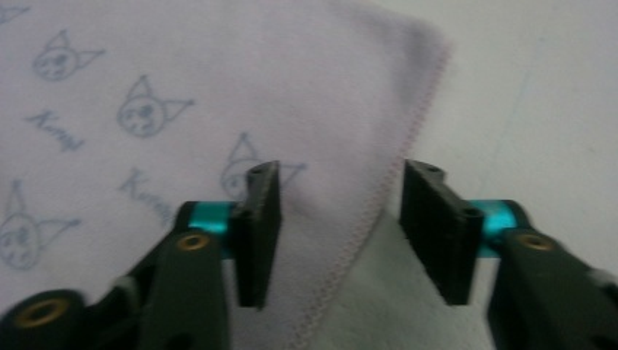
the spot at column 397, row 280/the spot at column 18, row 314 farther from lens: The spot at column 397, row 280.
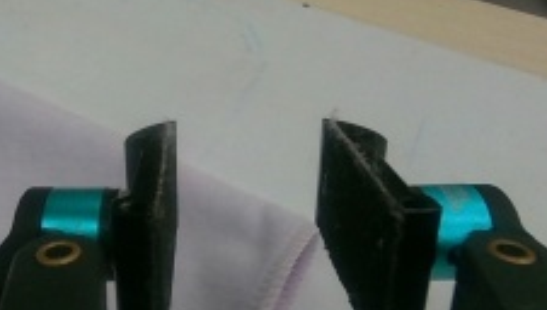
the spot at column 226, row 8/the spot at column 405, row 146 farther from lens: The spot at column 226, row 8.
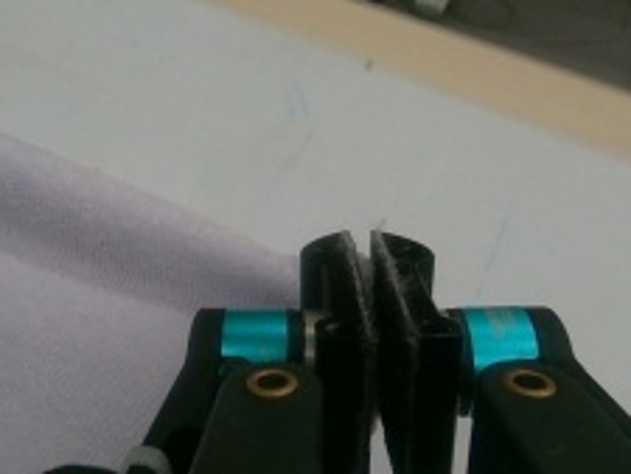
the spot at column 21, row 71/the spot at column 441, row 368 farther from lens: The spot at column 21, row 71.
